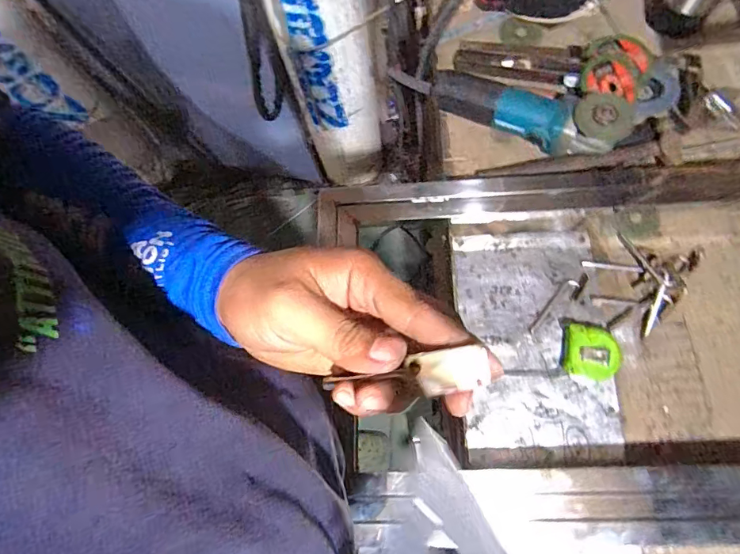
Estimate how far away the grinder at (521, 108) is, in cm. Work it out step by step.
Endpoints: (432, 87), (628, 137)
Actual size ≈ 28.5 cm
Size in the image = √((628 - 432)² + (137 - 87)²) = 202 px
Focal length ≈ 460 px
Depth = focal length × actual size / size in the image = 460 × 28.5 / 202 = 64.9 cm
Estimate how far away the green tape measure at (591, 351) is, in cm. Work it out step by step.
Endpoints: (560, 356), (622, 356)
Actual size ≈ 7.8 cm
Size in the image = 622 - 560 = 62 px
Depth = focal length × actual size / size in the image = 460 × 7.8 / 62 = 57.9 cm
